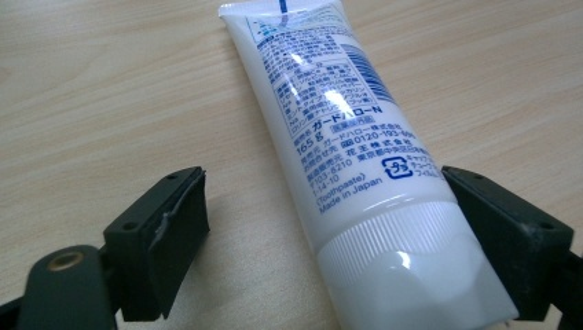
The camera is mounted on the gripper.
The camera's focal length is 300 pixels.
please estimate depth for the spot at pixel (310, 139)
Tell me briefly. Somewhere near 8.1 centimeters.
In this picture, how far from the camera is the spot at pixel (40, 245)? Tell me briefly. 10.1 centimeters from the camera.
the depth at the spot at pixel (424, 83)? Tell me briefly. 13.6 centimeters or so.
I need the actual distance from the spot at pixel (164, 136) to the spot at pixel (169, 220), not the on-screen one. Tell me briefly. Estimated: 6.2 centimeters.
